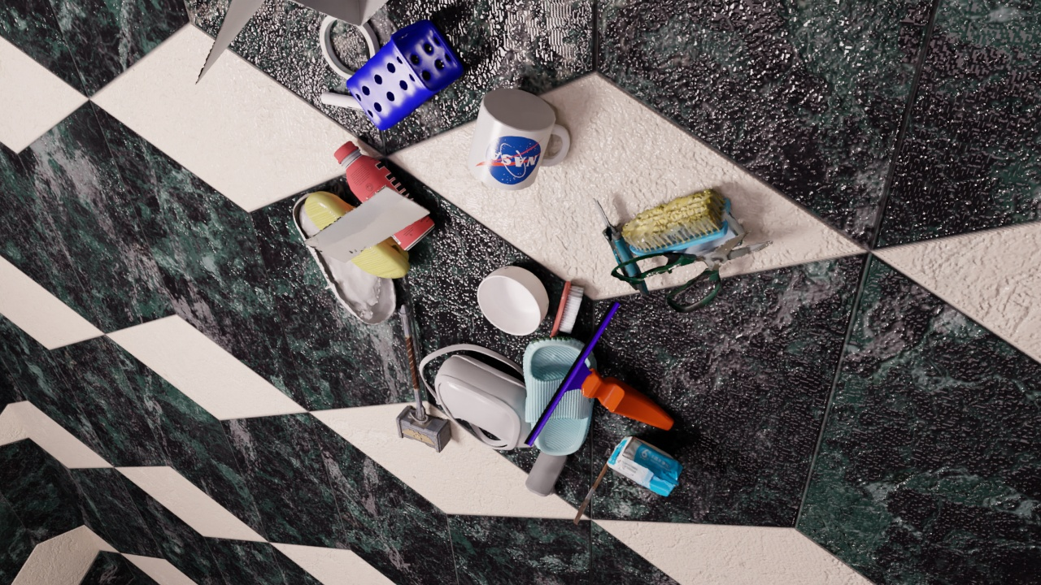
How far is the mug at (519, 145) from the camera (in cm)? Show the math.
Edges: (471, 144), (571, 144)
Real size across the view ~ 12.4 cm
Size in the image = 571 - 471 = 100 px
Focal length ~ 750 px
Distance = focal length * real size / size in the image = 750 * 12.4 / 100 = 93.0 cm
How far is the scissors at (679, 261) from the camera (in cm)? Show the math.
Edges: (613, 269), (768, 245)
Real size across the view ~ 19.2 cm
Size in the image = sqrt((768 - 613)**2 + (269 - 245)**2) = 157 px
Distance = focal length * real size / size in the image = 750 * 19.2 / 157 = 91.7 cm
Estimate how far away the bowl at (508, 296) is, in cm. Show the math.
Edges: (477, 300), (548, 300)
Real size across the view ~ 10.6 cm
Size in the image = 548 - 477 = 71 px
Distance = focal length * real size / size in the image = 750 * 10.6 / 71 = 112.0 cm
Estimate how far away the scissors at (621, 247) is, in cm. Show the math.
Edges: (594, 200), (646, 294)
Real size across the view ~ 14.1 cm
Size in the image = sqrt((646 - 594)**2 + (294 - 200)**2) = 107 px
Distance = focal length * real size / size in the image = 750 * 14.1 / 107 = 98.8 cm
